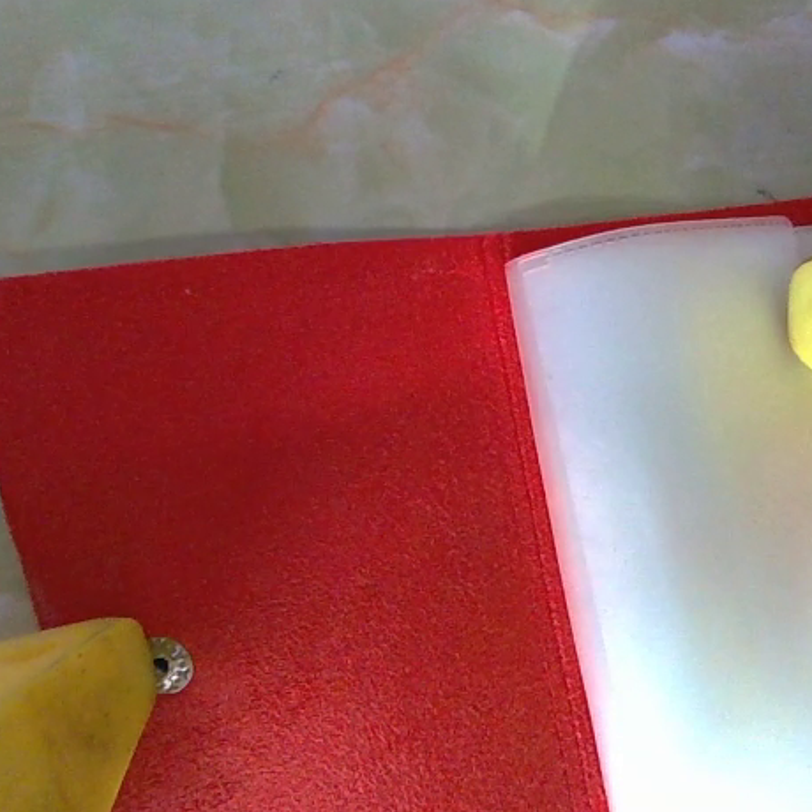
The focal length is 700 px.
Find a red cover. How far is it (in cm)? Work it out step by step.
Position in the image: (263, 454)
Endpoints: (7, 519), (547, 521)
Span in pixels = √((547 - 7)² + (521 - 519)²) = 540 px
Actual span ≈ 7.7 cm
Depth = focal length × actual span / span in pixels = 700 × 7.7 / 540 = 10.0 cm
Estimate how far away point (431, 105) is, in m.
0.115
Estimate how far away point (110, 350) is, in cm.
9.7
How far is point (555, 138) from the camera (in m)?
0.120
